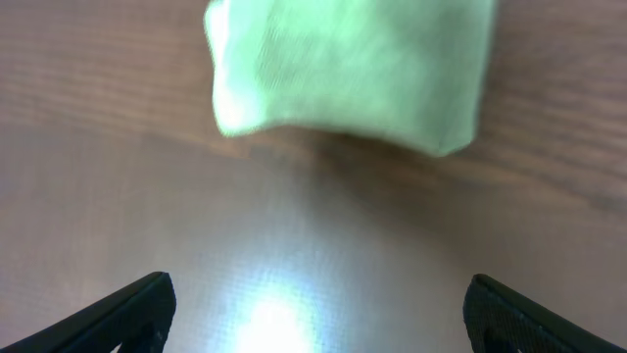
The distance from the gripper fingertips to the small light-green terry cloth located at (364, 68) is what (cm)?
~13.7 centimetres
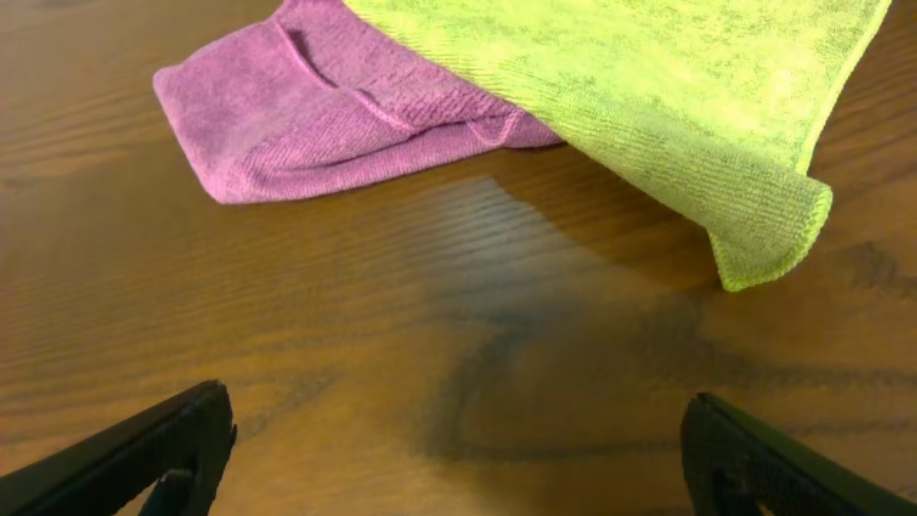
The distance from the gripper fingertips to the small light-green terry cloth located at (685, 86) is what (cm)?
~19.1 centimetres
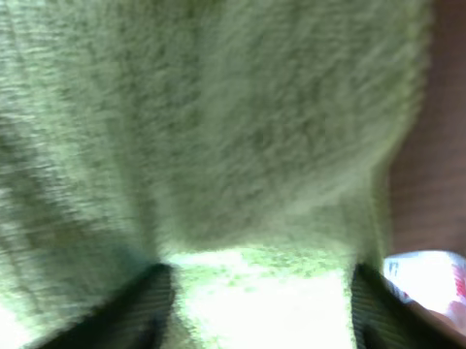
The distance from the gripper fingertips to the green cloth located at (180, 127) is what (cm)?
~5.4 centimetres
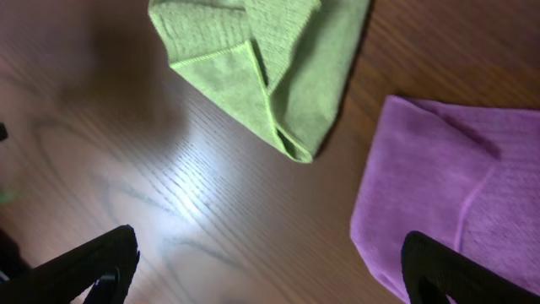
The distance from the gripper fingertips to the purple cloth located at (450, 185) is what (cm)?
~20.4 centimetres
